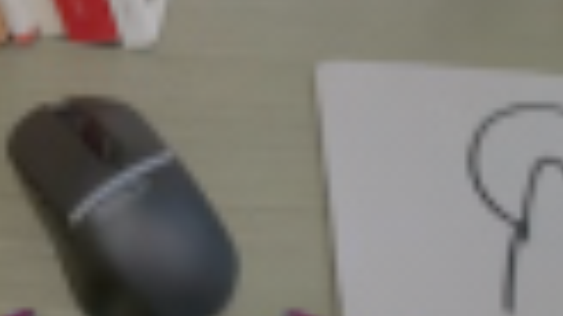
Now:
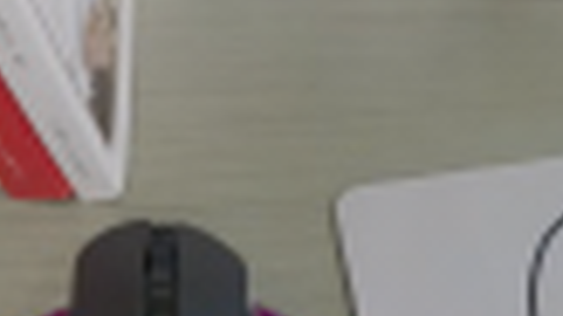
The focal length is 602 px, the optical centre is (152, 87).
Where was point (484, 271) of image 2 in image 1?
[431, 130]
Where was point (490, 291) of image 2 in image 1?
[436, 145]
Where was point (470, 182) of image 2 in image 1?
[427, 73]
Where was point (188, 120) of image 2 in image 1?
[210, 9]
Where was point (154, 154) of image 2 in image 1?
[181, 26]
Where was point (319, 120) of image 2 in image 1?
[310, 20]
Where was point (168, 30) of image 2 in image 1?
out of view
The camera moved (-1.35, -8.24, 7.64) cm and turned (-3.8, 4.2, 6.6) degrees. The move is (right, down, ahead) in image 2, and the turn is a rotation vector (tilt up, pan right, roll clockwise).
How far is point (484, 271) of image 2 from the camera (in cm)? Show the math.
In image 1: (431, 130)
Lens distortion: too large to triangulate
Estimated depth ~ 19.8 cm
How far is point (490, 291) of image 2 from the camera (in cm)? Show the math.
In image 1: (436, 145)
Lens distortion: too large to triangulate
Estimated depth ~ 19.2 cm
